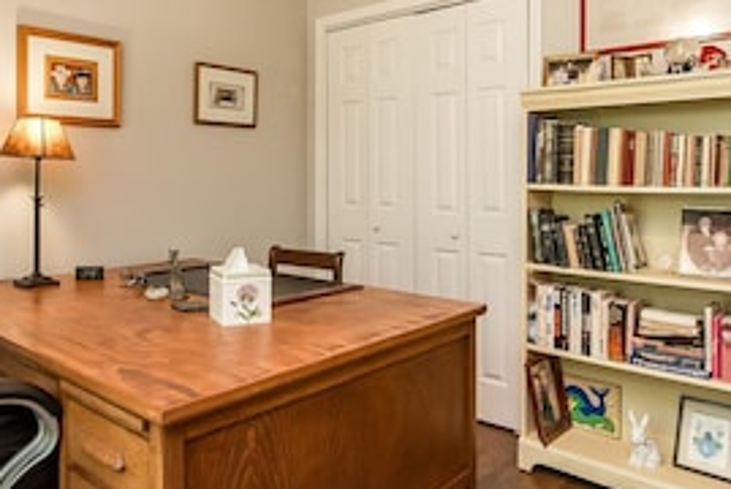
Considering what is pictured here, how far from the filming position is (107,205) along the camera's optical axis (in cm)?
275

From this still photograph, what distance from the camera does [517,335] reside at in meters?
3.10

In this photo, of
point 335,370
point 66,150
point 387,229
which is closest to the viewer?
point 335,370

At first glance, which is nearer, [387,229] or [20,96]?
[20,96]

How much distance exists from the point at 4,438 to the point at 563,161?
2.12 m

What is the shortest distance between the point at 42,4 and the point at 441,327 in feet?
6.67

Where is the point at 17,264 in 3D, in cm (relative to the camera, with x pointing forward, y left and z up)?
(247, 142, -7)

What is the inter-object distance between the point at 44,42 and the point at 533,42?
2114mm

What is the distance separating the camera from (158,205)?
297 centimetres

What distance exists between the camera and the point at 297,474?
4.85 ft

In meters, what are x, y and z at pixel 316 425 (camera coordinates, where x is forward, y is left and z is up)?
(1.51, 0.13, -0.39)

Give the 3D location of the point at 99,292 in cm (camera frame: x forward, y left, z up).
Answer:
(218, 94, -15)

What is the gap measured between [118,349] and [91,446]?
0.71 ft

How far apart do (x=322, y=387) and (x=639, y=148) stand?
5.28 feet

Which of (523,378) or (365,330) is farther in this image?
(523,378)

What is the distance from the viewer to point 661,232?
8.76 ft

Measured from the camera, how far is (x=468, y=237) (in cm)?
319

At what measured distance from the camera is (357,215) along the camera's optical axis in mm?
3605

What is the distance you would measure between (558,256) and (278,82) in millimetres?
1806

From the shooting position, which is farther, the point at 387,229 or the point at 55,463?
the point at 387,229

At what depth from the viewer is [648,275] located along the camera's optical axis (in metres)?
2.47

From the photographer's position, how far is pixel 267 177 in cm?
353

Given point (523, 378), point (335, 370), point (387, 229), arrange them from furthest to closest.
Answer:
1. point (387, 229)
2. point (523, 378)
3. point (335, 370)
